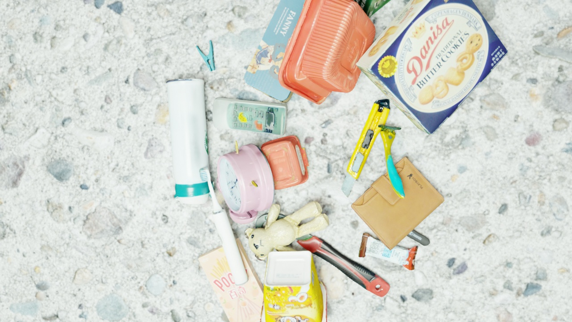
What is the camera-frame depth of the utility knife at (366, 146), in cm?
73.1
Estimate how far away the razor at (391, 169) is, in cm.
69.8
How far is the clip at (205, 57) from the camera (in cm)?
75.2
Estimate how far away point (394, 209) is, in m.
0.702
